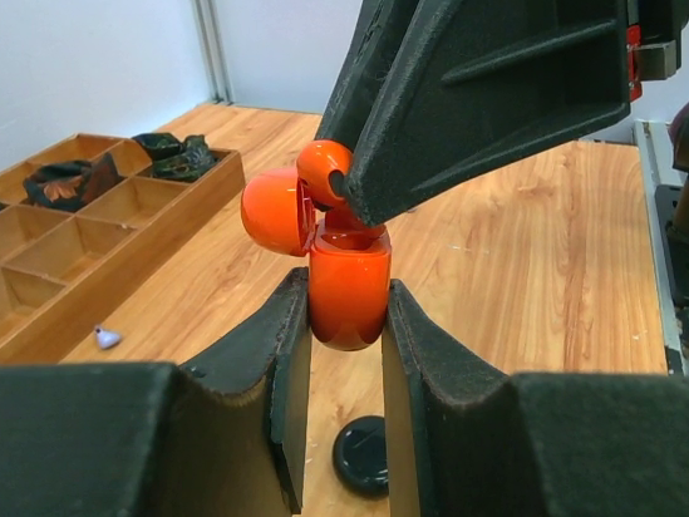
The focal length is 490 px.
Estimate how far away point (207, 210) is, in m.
0.547
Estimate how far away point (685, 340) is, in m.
0.368
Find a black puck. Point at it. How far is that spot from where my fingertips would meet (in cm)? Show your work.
Where the fingertips would meet: at (347, 284), depth ≈ 14.9 cm
Black puck: at (360, 444), depth ≈ 29.2 cm
Ahead = object depth − fingertip depth = 29.2 − 14.9 = 14.3 cm
Right of the fingertips ≈ 0.7 cm
Down from the fingertips ≈ 11.4 cm
Distance = √(ahead² + right² + down²) = √(14.3² + 0.7² + 11.4²) = 18.3 cm
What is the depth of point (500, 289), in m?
0.429
